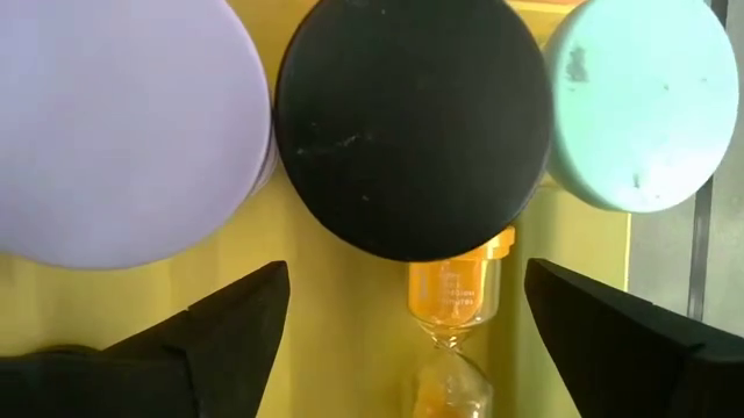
(1) So how far away from us is the small orange hourglass located at column 456, row 283 in this picture? Reply in plain English.
Solution: Around 13.4 cm.
(2) To point the jaws dead-on at the small orange hourglass located at column 456, row 283, how much should they move horizontally and vertically in the gripper's frame? Reply in plain English.
Solution: Correction is 1.7 cm to the right and 1.7 cm down.
